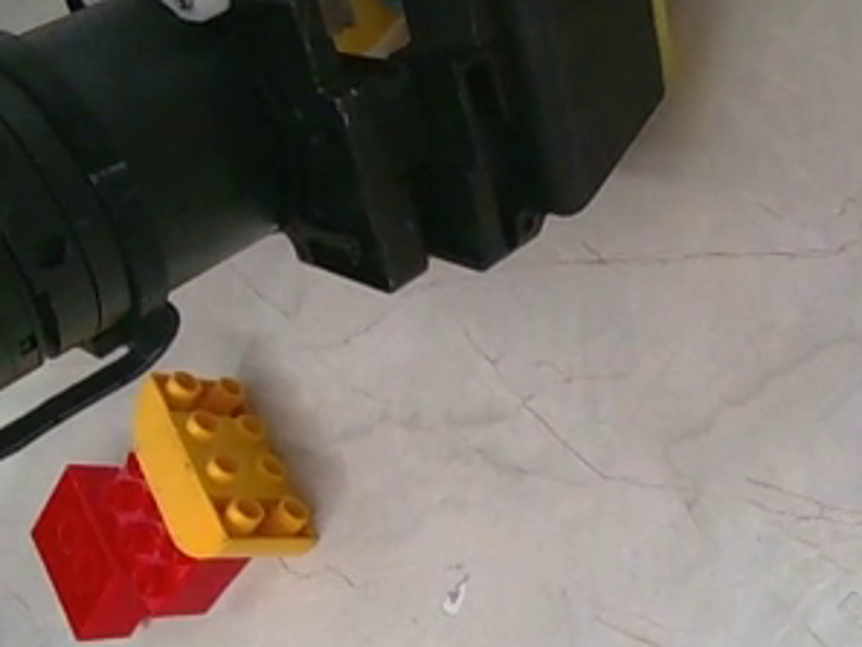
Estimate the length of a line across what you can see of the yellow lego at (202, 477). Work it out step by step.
Actual size ≈ 3.5 cm
Opposite edges: (158, 501), (268, 442)
Size in the image = sqrt((268 - 158)^2 + (501 - 442)^2) = 125 px
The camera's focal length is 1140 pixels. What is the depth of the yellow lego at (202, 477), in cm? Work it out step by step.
Distance = focal length * actual size / size in the image = 1140 * 3.5 / 125 = 31.9 cm
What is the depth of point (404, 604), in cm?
29.8
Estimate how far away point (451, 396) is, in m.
0.296
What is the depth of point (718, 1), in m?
0.259
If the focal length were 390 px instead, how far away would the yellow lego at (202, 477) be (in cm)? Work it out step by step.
Distance = focal length * actual size / size in the image = 390 * 3.5 / 125 = 10.9 cm
